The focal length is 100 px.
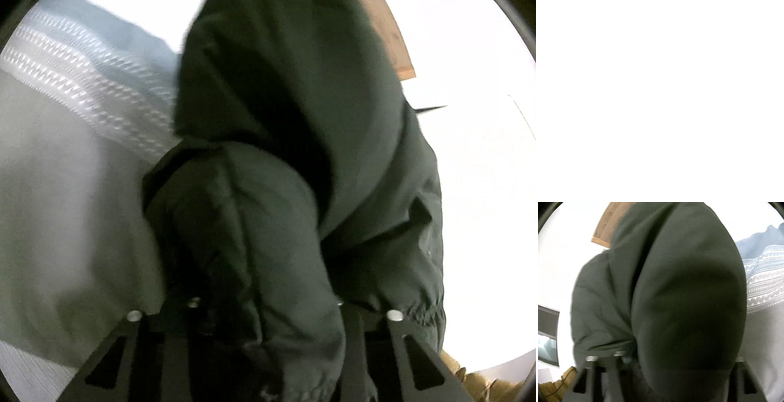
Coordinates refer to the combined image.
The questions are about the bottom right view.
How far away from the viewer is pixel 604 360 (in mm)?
64

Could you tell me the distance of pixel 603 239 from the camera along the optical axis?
115.3cm

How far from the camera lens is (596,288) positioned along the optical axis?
0.430 ft

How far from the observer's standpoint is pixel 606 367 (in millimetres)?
57

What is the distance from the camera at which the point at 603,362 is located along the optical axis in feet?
0.201
